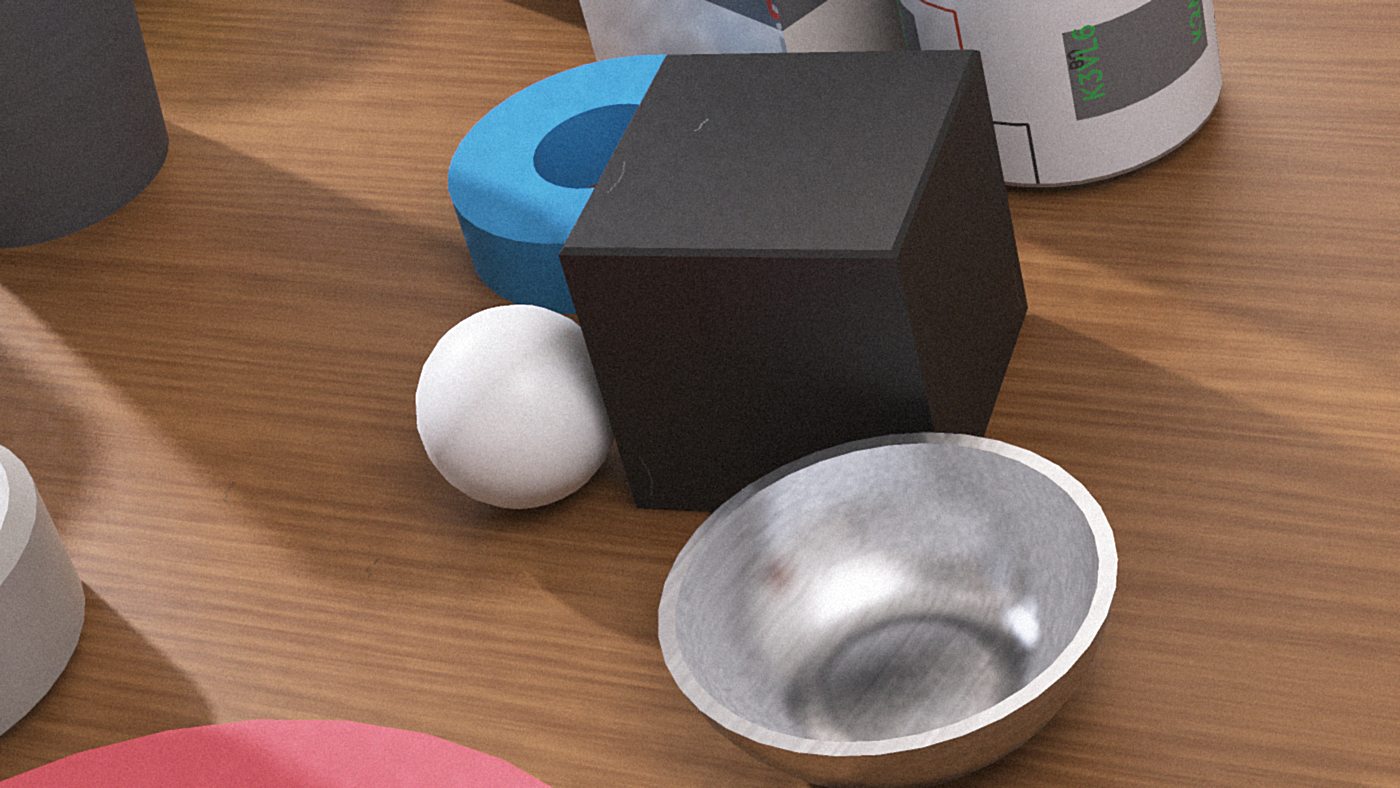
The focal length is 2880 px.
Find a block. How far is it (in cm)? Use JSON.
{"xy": [795, 264], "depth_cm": 50.8}
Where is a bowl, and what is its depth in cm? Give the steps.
Position in the image: (891, 608)
Opposite edges: (659, 610), (1110, 610)
Size in pixels = 1110 - 659 = 451 px
Real size: about 7.8 cm
Depth = focal length * real size / size in pixels = 2880 * 7.8 / 451 = 49.8 cm
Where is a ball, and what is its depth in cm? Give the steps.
Position in the image: (513, 408)
Opposite edges: (479, 313), (538, 505)
Size in pixels = sqrt((538 - 479)^2 + (505 - 313)^2) = 201 px
Real size: about 3.9 cm
Depth = focal length * real size / size in pixels = 2880 * 3.9 / 201 = 55.9 cm
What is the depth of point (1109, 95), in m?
0.595
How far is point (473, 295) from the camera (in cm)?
63.2
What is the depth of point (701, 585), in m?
0.506
